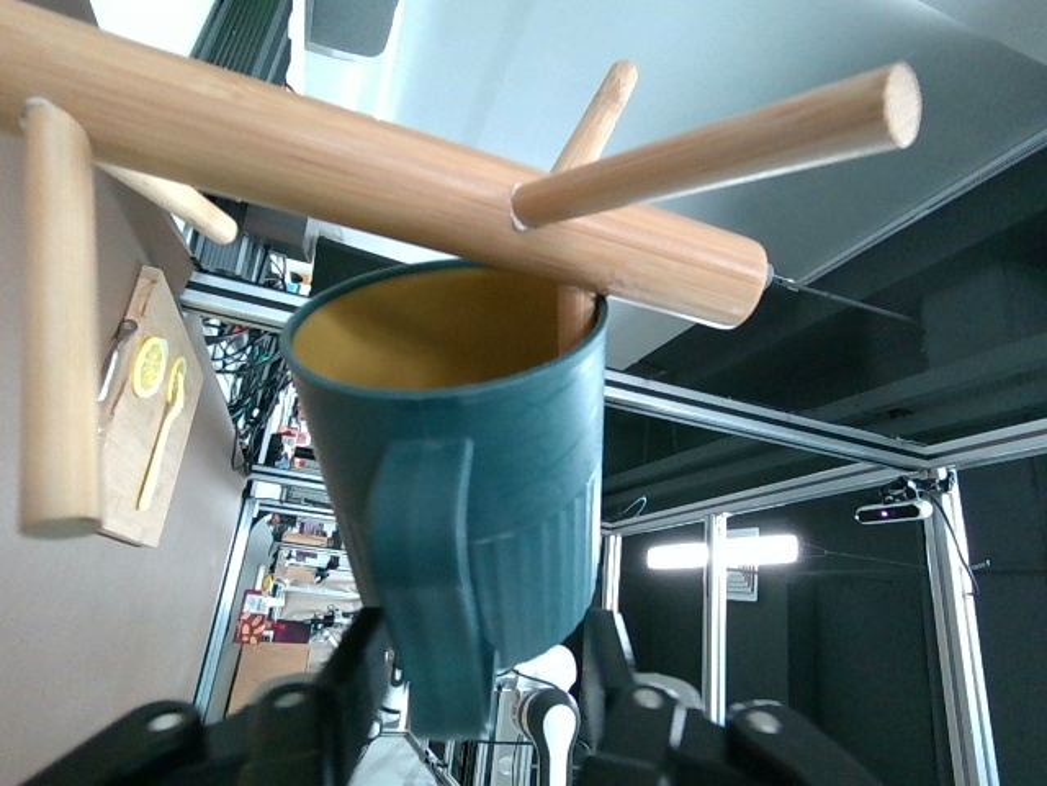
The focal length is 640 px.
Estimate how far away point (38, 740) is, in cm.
58.9
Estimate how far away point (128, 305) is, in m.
0.574
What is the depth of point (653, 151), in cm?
12.1
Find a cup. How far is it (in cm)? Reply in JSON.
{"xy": [455, 429], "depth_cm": 13.1}
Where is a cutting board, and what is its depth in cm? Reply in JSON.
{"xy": [128, 418], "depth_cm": 59.1}
